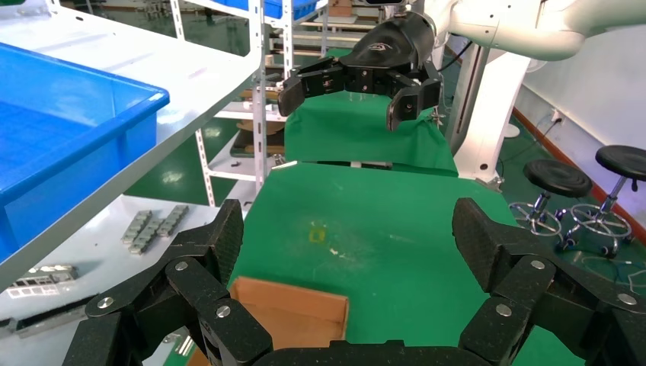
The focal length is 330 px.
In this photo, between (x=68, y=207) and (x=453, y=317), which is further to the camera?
(x=453, y=317)

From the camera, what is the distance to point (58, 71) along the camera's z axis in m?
0.366

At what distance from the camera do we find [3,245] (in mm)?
233

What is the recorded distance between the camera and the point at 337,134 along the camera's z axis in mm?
1455

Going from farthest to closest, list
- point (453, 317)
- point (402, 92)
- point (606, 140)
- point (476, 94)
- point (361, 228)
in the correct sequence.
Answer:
1. point (606, 140)
2. point (476, 94)
3. point (361, 228)
4. point (453, 317)
5. point (402, 92)

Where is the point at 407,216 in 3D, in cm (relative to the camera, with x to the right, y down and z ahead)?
(19.1, 6.8, 75.6)

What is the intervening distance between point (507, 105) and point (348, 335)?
5.699 feet

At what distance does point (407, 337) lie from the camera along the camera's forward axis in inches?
20.16

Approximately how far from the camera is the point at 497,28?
52.9 cm

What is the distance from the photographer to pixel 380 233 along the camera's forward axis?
706mm

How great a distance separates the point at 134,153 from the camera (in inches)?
14.16

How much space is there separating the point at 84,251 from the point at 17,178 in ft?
2.045

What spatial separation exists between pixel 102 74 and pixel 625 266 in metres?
2.626

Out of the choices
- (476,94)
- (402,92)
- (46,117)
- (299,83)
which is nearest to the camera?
(402,92)

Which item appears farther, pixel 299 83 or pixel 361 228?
pixel 361 228

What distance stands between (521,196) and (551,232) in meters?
0.474

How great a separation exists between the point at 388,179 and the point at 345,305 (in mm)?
452

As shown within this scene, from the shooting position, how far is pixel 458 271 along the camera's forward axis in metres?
0.628

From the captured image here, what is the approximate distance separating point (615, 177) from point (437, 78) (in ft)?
9.326

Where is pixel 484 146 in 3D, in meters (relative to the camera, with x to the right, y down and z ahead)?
(0.952, -0.239, 1.953)

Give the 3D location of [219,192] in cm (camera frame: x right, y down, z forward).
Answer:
(-71.3, 3.6, 225.0)

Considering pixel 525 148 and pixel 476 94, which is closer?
pixel 476 94

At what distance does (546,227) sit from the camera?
2.135m
